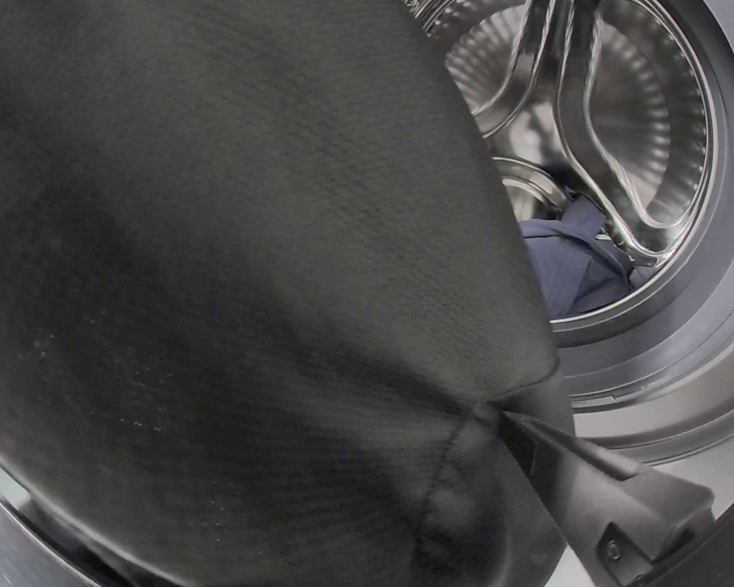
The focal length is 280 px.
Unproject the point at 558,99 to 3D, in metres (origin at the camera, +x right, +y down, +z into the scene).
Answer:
(0.236, -0.233, 0.248)

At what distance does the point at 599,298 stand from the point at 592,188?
18.2cm

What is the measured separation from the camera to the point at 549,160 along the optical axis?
30.0 centimetres

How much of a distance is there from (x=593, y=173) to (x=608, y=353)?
26.3cm

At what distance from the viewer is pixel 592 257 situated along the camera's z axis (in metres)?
0.200

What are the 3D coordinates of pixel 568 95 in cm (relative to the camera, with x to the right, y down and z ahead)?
(24.7, -23.5, 23.9)

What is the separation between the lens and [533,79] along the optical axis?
0.254 m

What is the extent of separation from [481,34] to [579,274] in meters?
0.348

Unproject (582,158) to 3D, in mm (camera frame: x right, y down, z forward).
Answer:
(272, -165, 268)

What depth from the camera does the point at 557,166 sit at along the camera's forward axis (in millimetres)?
297

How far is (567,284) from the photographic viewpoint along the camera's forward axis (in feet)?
0.675

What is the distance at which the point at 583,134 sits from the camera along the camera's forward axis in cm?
25.3

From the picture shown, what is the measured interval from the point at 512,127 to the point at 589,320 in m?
0.275

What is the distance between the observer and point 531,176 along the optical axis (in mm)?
327

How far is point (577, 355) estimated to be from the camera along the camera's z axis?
16.8 centimetres

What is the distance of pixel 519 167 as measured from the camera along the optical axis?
13.05 inches

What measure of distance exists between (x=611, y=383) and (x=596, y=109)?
0.325 meters
